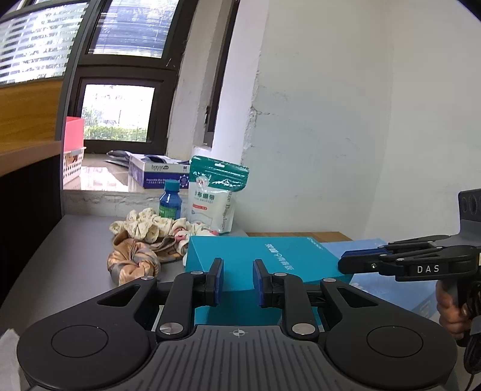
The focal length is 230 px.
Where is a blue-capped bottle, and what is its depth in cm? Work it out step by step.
Pixel: (169, 202)
Edge pixels: (159, 198), (181, 199)
Span in the image = √((181 − 159)² + (199 − 198)²) = 22 px
Actual span ≈ 4.0 cm
Distance = focal length × actual span ÷ span in the image = 230 × 4.0 ÷ 22 = 41.8 cm
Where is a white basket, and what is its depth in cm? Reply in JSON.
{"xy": [72, 158], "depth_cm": 43.7}
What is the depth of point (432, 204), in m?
0.532
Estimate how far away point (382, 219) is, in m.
0.726
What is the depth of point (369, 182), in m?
0.717
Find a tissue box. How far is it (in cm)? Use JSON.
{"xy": [301, 257], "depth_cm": 21.5}
